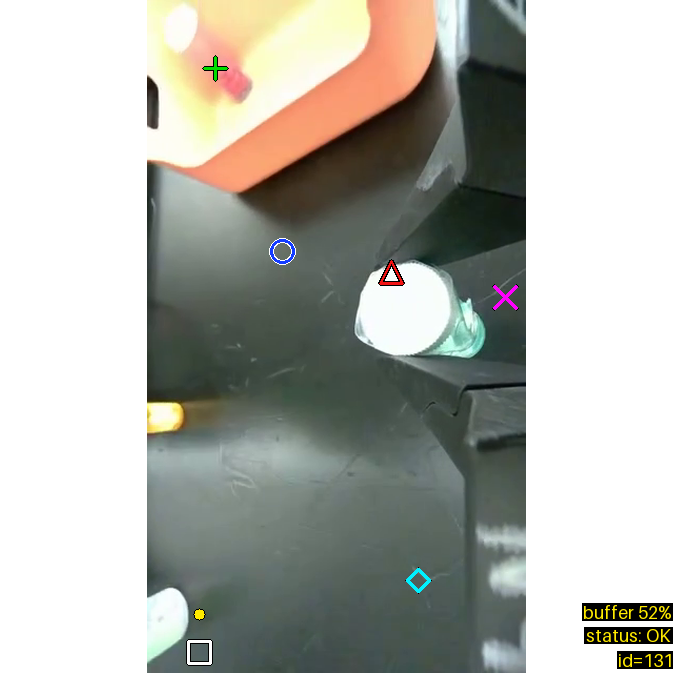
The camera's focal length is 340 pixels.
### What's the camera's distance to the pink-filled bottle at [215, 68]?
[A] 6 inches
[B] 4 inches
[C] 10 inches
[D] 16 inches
[C]

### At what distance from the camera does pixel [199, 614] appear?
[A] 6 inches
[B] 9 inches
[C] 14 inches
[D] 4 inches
[B]

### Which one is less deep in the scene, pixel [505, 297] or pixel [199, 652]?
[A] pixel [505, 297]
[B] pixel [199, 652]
[A]

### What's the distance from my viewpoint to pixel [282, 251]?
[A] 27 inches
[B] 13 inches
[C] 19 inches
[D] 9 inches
[D]

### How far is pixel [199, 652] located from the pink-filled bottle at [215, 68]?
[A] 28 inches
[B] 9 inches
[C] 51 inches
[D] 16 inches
[D]

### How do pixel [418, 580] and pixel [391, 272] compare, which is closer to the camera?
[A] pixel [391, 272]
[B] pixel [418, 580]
[A]

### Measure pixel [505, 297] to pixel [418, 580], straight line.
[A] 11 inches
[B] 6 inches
[B]

